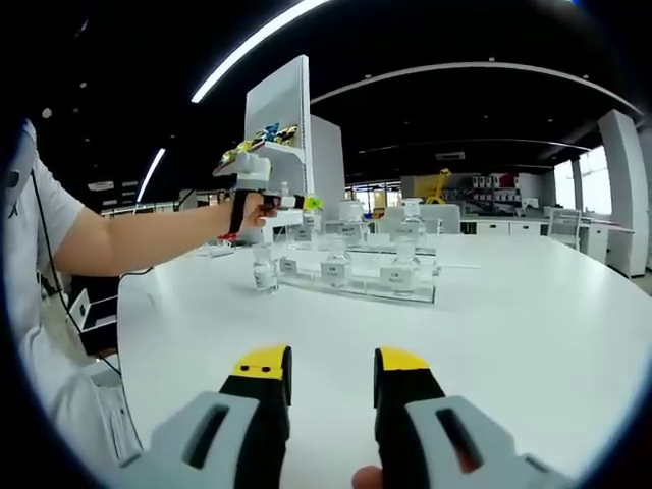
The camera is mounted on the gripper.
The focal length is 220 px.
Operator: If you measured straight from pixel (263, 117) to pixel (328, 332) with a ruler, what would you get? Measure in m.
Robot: 1.669
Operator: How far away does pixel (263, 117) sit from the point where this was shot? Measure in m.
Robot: 1.383
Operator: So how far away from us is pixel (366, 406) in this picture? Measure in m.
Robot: 0.125
